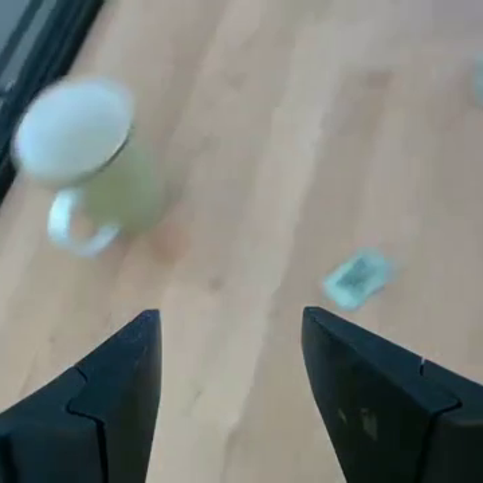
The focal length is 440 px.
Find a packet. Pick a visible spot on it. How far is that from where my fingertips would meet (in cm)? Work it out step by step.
Where the fingertips would meet: pixel (228, 322), depth ≈ 11.0 cm
Packet: pixel (356, 279), depth ≈ 35.5 cm
Ahead = object depth - fingertip depth = 35.5 - 11.0 = 24.5 cm
Right of the fingertips ≈ 12.7 cm
Down from the fingertips ≈ 0.8 cm
Total distance = √(ahead² + right² + down²) = √(24.5² + 12.7² + 0.8²) = 27.6 cm
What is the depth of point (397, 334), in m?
0.33
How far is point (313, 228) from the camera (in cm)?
38.2
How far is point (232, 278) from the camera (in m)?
0.38
